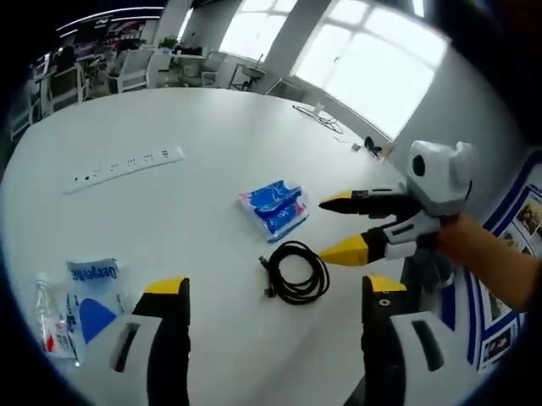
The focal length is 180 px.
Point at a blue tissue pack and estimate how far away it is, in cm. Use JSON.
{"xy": [277, 205], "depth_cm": 32.8}
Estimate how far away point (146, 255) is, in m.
0.19
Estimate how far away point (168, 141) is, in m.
0.37
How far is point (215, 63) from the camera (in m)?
2.06
